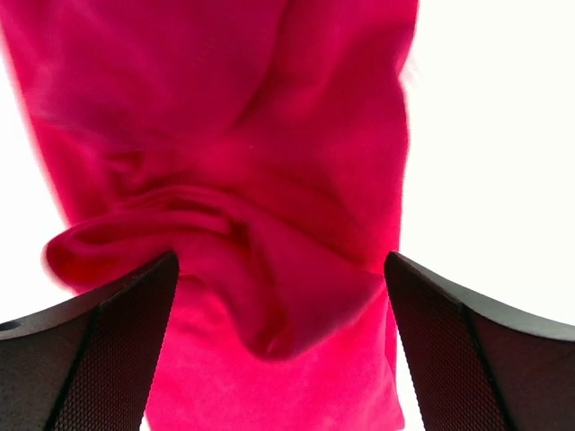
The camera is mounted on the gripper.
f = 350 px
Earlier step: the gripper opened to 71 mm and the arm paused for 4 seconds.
**0.32 metres — is the surface at (183, 270) closer than that to the camera? Reply YES or NO.**
YES

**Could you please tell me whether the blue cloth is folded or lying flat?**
The cloth is pinkish-red, and it's folded and rumpled.

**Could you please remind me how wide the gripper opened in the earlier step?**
The gripper opened to 71 mm.

**What's farther from the viewpoint: the surface at (508, 268) or the point at (243, 180)?**
the surface at (508, 268)

**camera to the surface at (331, 338) longer than camera to the surface at (229, 103)? Reply YES or NO.**
YES

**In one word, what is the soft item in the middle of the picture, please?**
Fabric

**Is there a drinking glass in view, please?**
No, there isn't.

**Can you estimate how far the surface at (229, 103) is from the point at (243, 180) (m)?**
0.032 metres

